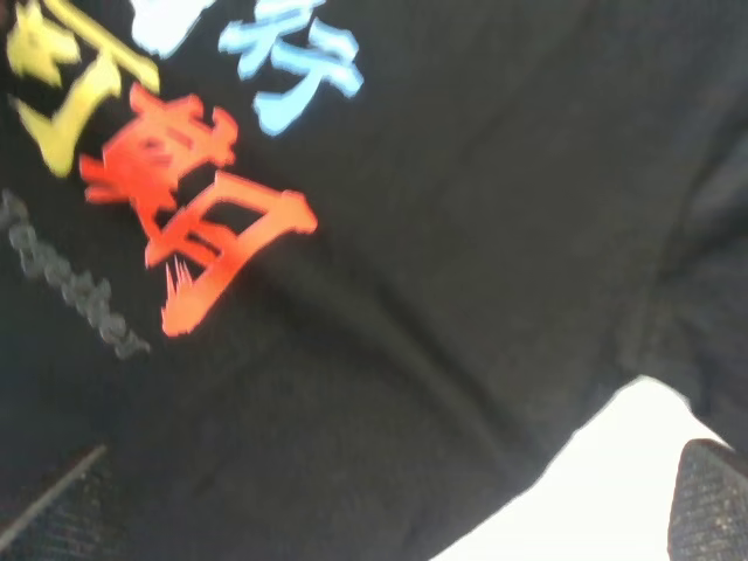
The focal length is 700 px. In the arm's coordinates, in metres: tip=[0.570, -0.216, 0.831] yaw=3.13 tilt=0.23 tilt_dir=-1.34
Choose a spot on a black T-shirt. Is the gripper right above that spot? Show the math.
Black T-shirt: at (339, 254)
Going straight down, the gripper lands at: (404, 337)
Gap right in the picture ≈ -0.019 m
Gap up in the picture ≈ 0.025 m
Picture right, in the arm's axes = (cos(yaw), sin(yaw)) = (cos(3.13), sin(3.13)) = (-1.000, 0.012)
Picture up, in the arm's axes = (-sin(yaw), cos(yaw)) = (-0.012, -1.000)
Move = gap right × picture right + gap up × picture up = -0.019 × (-1.000, 0.012) + 0.025 × (-0.012, -1.000) = (0.019, -0.025) m
Goal = tip + move = (0.570, -0.216) + (0.019, -0.025) = (0.589, -0.241) m
Distance to move = √(0.019² + (-0.025)²) = 0.031 m
Lined up (within 0.02 m)? 0.031 ≥ 0.02, so no
